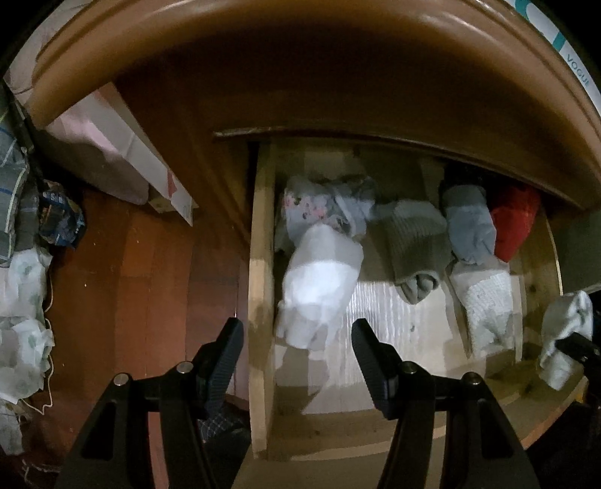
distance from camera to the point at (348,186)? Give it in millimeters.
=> 218 mm
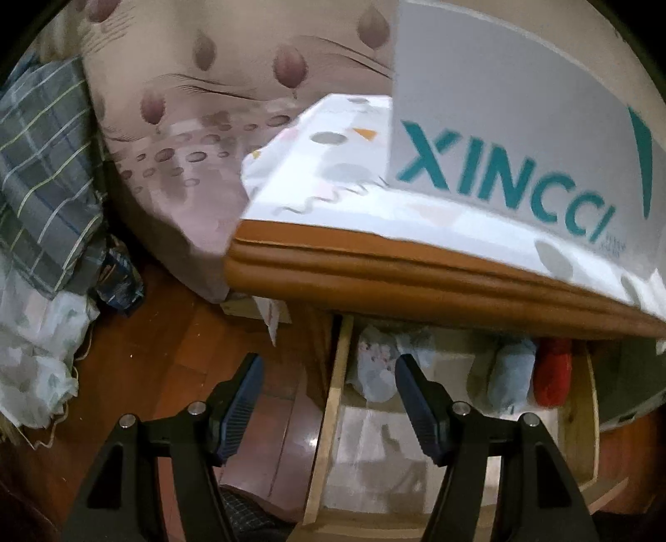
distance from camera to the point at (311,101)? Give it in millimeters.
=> 372 mm
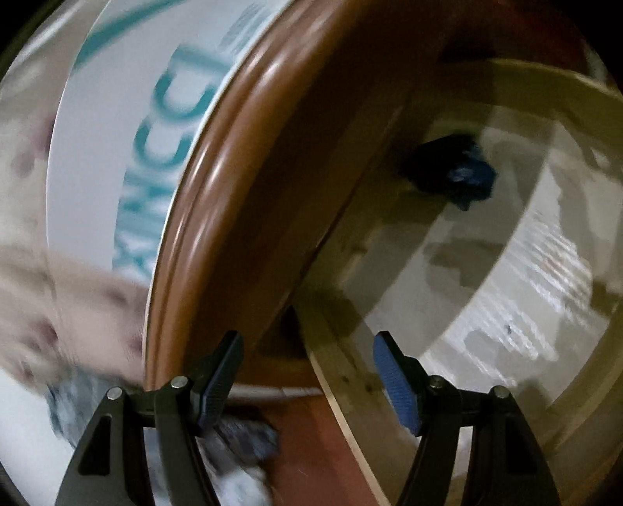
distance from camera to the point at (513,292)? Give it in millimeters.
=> 138 mm
